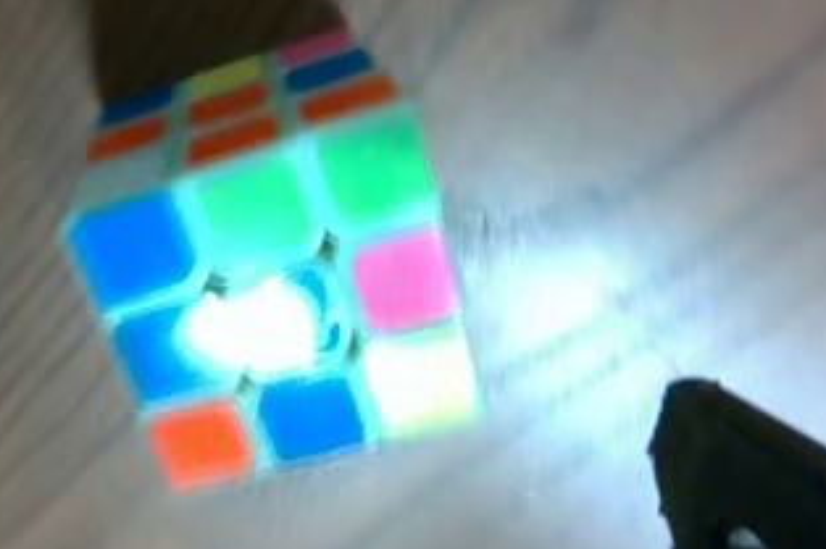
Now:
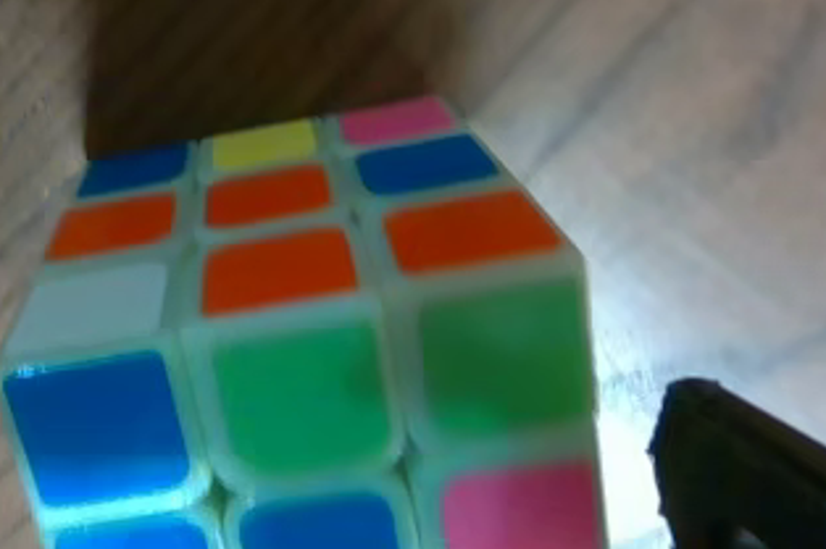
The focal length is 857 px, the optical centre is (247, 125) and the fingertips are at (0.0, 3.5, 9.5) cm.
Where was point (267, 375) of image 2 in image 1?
[233, 202]
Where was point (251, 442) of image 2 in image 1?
[230, 247]
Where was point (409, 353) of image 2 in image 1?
[318, 178]
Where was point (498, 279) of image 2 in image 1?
[363, 120]
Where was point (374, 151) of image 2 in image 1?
[299, 67]
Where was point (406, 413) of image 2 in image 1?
[322, 216]
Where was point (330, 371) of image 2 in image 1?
[270, 194]
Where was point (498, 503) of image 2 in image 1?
[388, 266]
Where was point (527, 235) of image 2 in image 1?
[381, 94]
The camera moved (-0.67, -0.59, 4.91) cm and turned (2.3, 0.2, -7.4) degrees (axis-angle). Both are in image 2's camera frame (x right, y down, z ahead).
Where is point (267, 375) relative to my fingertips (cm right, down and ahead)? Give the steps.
Match in image 1: (233, 202)
Lens distortion: small
Corrected for the turn = (233, 202) rotated by (-2.3, -0.2, 7.4) degrees = (218, 234)
Shift in y = 234 − 375 = -141 px
Pixels from centre = 234 − 125 = 109 px
Depth = (focal length × move down − pixels from centre × move ahead) / shift = (857 × (-0.59) − 109 × 4.91) / (-141) = (-505.63 − 535.19) / (-141) = -1040.82 / (-141) = 7.4 cm
Right of the camera = (x − centre x) × depth / focal length = (267 − 247) × 7.4 / 857 = 0.2 cm
Down from the camera = (y − centre y) × depth / focal length = (375 − 125) × 7.4 / 857 = 2.2 cm
Offset = (right, down, depth) − fingertips = (0.2, 2.2, 7.4) − (0.0, 3.5, 9.5) = (0.2, -1.3, -2.1) cm
Between the fingers? no
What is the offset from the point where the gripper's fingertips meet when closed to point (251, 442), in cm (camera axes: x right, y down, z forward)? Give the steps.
Match in image 1: (230, 247)
Lens distortion: small
Corrected for the turn = (230, 247) rotated by (-2.3, -0.2, 7.4) degrees = (209, 279)
Shift in y = 279 − 442 = -163 px
Pixels from centre = 279 − 125 = 154 px
Depth = (focal length × move down − pixels from centre × move ahead) / shift = (857 × (-0.59) − 154 × 4.91) / (-163) = (-505.63 − 756.14) / (-163) = -1261.77 / (-163) = 7.7 cm
Right of the camera = (x − centre x) × depth / focal length = (251 − 247) × 7.7 / 857 = 0.0 cm
Down from the camera = (y − centre y) × depth / focal length = (442 − 125) × 7.7 / 857 = 2.8 cm
Offset = (right, down, depth) − fingertips = (0.0, 2.8, 7.7) − (0.0, 3.5, 9.5) = (0.0, -0.7, -1.8) cm
Between the fingers? maybe
